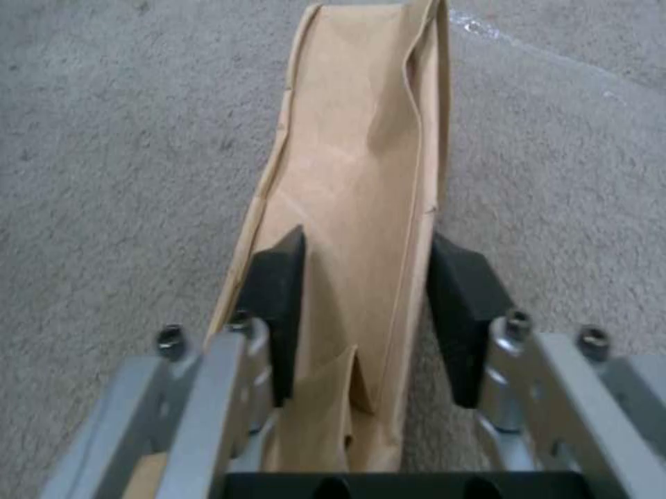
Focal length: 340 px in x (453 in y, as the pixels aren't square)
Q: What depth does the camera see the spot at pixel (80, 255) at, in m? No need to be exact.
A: 0.17 m
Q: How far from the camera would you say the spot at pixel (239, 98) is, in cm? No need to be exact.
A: 22 cm
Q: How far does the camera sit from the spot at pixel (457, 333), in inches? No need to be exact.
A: 4 in
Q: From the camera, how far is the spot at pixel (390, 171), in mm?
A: 135 mm
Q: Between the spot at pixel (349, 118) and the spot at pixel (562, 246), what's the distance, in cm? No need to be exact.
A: 11 cm
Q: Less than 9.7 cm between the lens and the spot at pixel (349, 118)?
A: no
